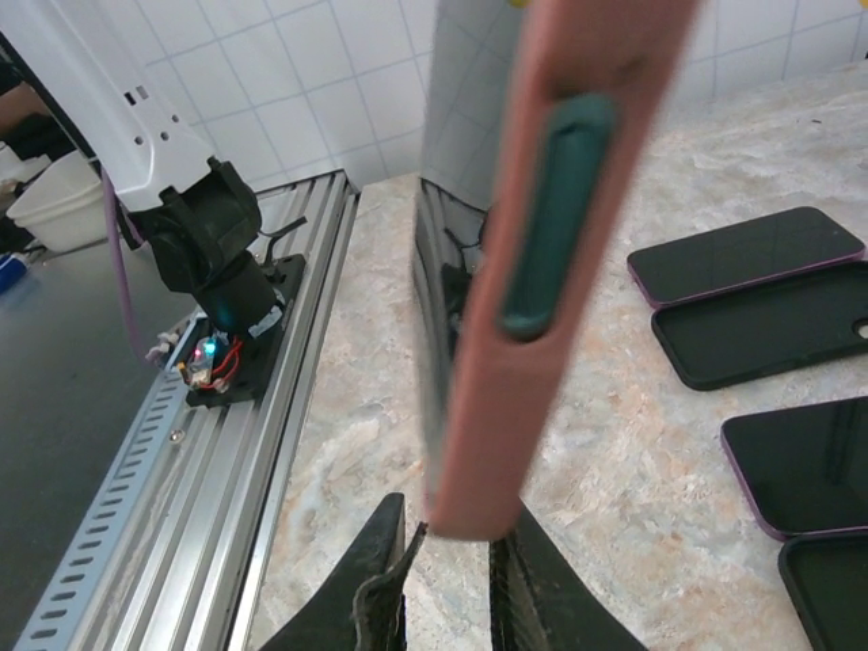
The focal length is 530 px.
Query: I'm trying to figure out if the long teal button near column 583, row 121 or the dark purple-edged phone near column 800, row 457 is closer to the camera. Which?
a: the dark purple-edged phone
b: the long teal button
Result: b: the long teal button
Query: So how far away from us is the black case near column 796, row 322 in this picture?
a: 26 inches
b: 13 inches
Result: b: 13 inches
